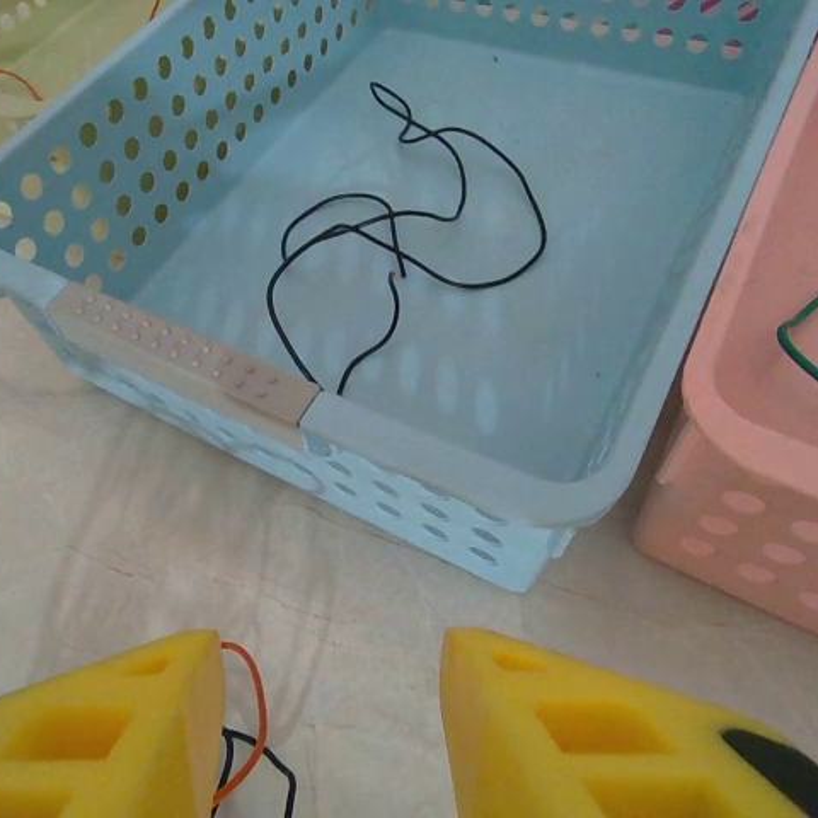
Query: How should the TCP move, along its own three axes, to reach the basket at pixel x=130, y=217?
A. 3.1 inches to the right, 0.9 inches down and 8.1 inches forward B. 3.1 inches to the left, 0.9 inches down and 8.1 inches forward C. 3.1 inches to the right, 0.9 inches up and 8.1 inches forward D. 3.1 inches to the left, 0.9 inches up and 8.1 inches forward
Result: D.
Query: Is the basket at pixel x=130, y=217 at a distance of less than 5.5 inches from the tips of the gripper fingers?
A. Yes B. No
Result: B.
